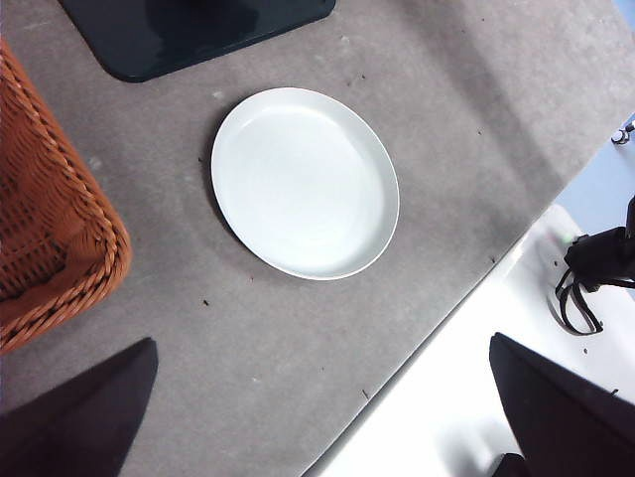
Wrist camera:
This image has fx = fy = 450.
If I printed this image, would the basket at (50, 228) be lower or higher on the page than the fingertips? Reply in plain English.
In the image, the basket at (50, 228) appears higher than the fingertips.
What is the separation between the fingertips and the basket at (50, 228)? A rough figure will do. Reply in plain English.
The straight-line distance between the gripper tips and the basket at (50, 228) is 27 centimeters.
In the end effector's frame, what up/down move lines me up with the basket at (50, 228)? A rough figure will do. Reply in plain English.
The TCP, moving up or down in the end effector's frame to center on the basket at (50, 228), needs to go 3 centimeters down.
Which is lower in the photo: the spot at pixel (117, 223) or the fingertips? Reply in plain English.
The fingertips are lower in the photo.
